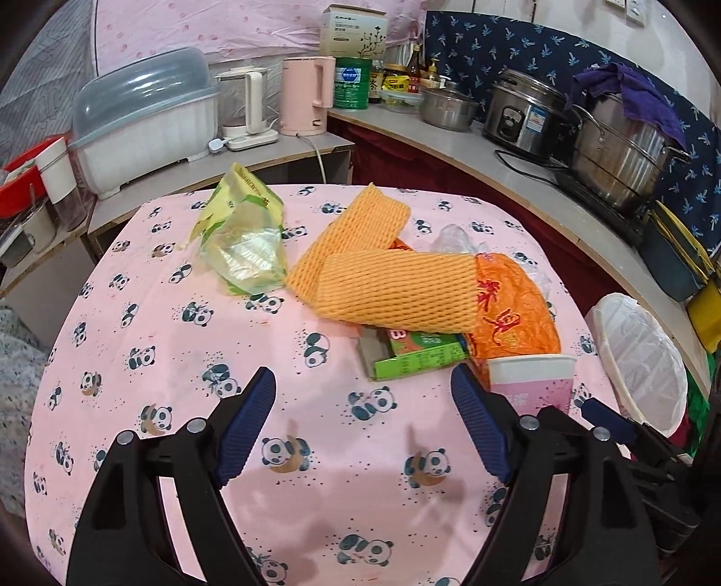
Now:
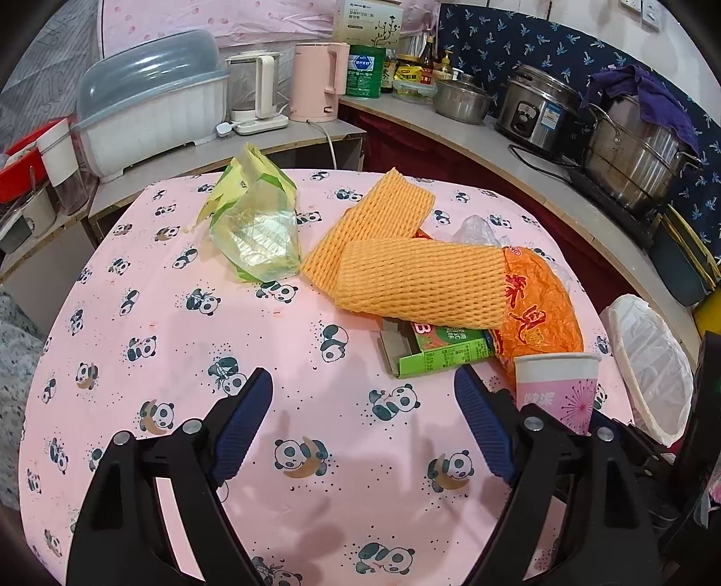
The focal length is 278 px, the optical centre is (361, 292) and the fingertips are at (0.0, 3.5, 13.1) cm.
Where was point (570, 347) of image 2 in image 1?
[547, 348]
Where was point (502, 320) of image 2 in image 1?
[475, 324]
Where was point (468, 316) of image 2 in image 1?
[441, 321]
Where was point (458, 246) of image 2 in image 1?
[430, 256]
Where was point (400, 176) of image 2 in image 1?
[378, 190]
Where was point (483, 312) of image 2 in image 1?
[455, 317]
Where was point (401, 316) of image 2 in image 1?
[376, 323]
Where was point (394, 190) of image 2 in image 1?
[372, 205]
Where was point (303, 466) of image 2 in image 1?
[287, 462]
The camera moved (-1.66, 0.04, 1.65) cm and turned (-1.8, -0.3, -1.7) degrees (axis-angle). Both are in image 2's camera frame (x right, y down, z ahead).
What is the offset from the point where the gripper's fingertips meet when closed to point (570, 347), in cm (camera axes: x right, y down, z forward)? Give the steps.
In image 1: (547, 348)
Lens distortion: too large to triangulate
Estimated depth ≈ 18.5 cm
Right of the camera ≈ 18.0 cm
Down from the camera ≈ 4.7 cm
Offset = (right, down, depth) − fingertips = (18.0, 4.7, 18.5) − (0.0, 3.5, 13.1) = (18.0, 1.2, 5.4) cm
Would the fingertips close on that exact spot? no
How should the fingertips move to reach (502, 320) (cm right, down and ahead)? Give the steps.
In image 1: (475, 324)
Lens distortion: too large to triangulate
Estimated depth ≈ 19.3 cm
Right of the camera ≈ 10.8 cm
Down from the camera ≈ 2.1 cm
Offset = (right, down, depth) − fingertips = (10.8, 2.1, 19.3) − (0.0, 3.5, 13.1) = (10.8, -1.4, 6.2) cm
Would the fingertips close on that exact spot? no
